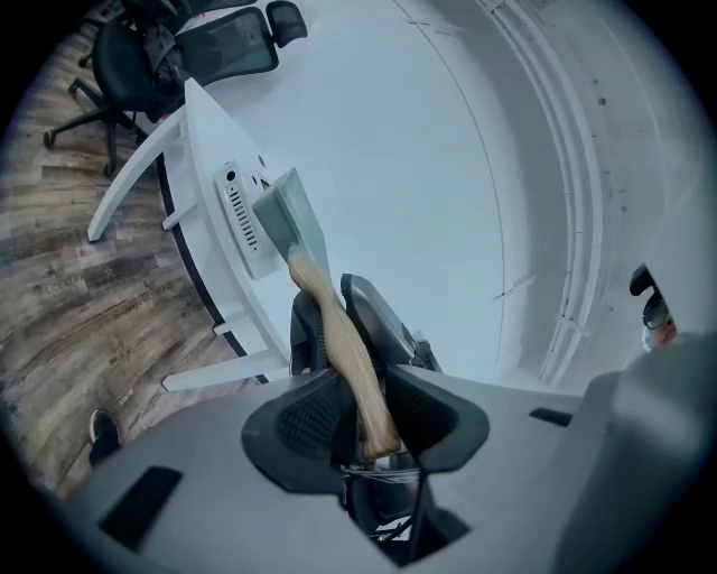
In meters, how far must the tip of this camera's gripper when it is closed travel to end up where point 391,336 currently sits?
0.02

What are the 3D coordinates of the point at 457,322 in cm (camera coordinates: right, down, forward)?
(78.8, 30.0, 124.8)

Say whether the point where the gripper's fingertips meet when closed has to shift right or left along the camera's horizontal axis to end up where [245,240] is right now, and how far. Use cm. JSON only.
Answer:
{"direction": "left", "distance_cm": 25.2}

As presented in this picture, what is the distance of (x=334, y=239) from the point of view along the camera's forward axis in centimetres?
93.2

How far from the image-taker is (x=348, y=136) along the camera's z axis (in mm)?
771

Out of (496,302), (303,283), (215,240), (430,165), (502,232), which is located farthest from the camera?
(496,302)

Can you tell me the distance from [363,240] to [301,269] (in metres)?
0.88

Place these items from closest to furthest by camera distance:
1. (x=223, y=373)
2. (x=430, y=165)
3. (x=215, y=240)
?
(x=215, y=240) < (x=223, y=373) < (x=430, y=165)

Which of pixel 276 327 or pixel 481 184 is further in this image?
pixel 481 184

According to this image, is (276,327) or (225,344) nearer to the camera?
(276,327)

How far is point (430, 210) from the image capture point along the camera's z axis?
0.96 metres

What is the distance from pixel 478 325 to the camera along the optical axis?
1309 millimetres

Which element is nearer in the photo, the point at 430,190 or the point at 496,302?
the point at 430,190

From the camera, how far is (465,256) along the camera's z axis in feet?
3.58

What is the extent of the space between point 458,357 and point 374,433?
1676mm

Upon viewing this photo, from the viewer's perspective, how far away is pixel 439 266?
1.08 meters

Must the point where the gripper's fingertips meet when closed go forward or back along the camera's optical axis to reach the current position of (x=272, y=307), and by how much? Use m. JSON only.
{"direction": "forward", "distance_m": 0.289}

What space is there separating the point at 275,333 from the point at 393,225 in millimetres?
849

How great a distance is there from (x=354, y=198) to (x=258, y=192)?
65.6 cm

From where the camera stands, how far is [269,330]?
0.38m

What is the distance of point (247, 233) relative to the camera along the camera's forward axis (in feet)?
1.02

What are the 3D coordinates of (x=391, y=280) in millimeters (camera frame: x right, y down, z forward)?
(196, -29, 1055)

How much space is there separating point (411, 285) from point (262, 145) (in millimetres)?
1244

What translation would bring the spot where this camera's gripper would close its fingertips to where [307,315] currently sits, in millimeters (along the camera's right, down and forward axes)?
(-47, -31, 10)

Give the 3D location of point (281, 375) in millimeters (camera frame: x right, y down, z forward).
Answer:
(-614, 700, 1160)

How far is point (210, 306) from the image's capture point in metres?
0.92

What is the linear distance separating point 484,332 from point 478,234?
0.91m
